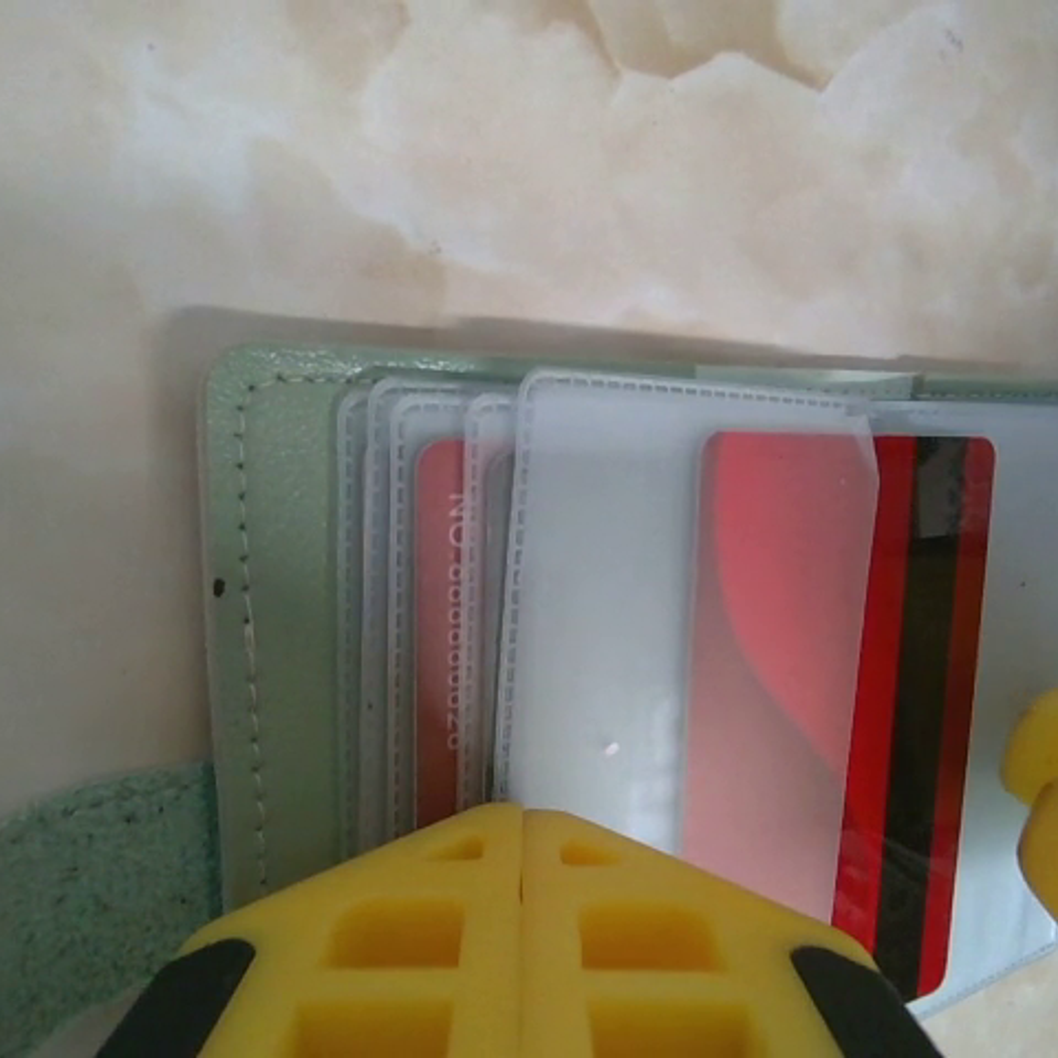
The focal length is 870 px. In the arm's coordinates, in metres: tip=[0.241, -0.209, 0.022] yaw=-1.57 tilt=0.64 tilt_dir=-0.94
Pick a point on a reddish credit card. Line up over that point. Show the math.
Reddish credit card: at (437, 486)
Spot straight below the gripper: (475, 818)
Gap right in the picture ~ -0.009 m
Gap up in the picture ~ 0.040 m
Picture right, in the arm's axes = (cos(yaw), sin(yaw)) = (cos(-1.57), sin(-1.57)) = (0.001, -1.000)
Picture up, in the arm's axes = (-sin(yaw), cos(yaw)) = (1.000, 0.001)
Move = gap right * picture right + gap up * picture up = -0.009 * (0.001, -1.000) + 0.040 * (1.000, 0.001) = (0.040, 0.009) m
New position = tip + move = (0.241, -0.209) + (0.040, 0.009) = (0.281, -0.200) m
Length of the move = sqrt(0.040**2 + 0.009**2) = 0.041 m
Lined up before moving (within 0.02 m)? 0.041 >= 0.02, so no
